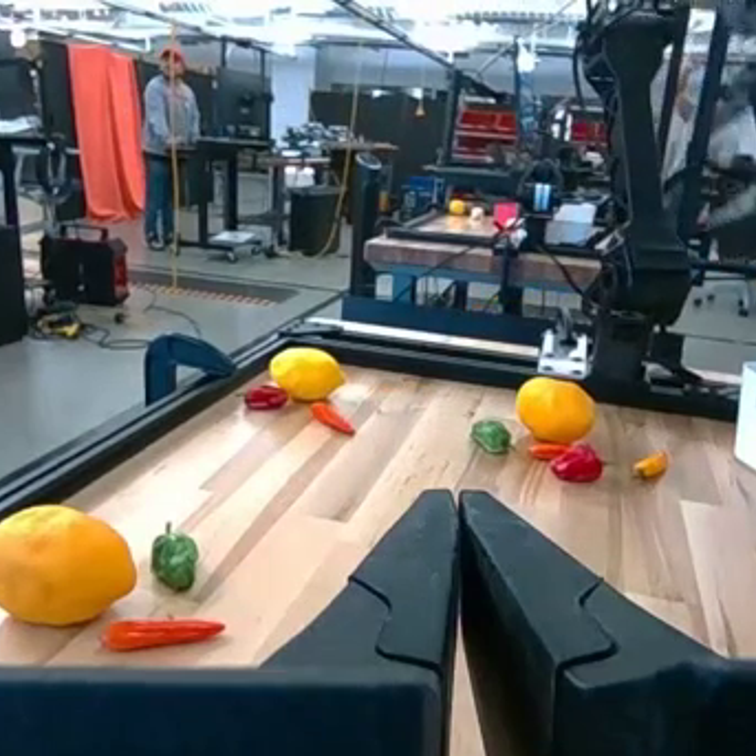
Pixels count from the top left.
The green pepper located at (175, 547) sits 15.6 in from the camera.
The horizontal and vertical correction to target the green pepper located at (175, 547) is 5.3 in to the left and 6.1 in down.
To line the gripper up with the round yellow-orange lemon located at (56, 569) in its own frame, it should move 6.8 in to the left and 5.3 in down.
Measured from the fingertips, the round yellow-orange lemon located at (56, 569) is 11.6 in away.
